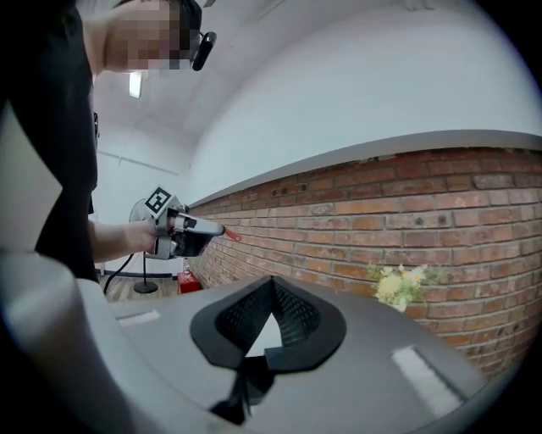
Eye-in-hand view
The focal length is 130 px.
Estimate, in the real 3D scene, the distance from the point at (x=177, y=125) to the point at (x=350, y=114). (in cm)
About 342.8cm.
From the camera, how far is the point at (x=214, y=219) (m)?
About 1.295m.
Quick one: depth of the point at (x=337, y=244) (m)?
About 0.459m.
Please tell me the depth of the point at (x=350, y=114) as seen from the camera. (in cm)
About 34.5cm.
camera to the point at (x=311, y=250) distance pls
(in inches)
About 20.8in.
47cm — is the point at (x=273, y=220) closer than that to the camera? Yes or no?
No.
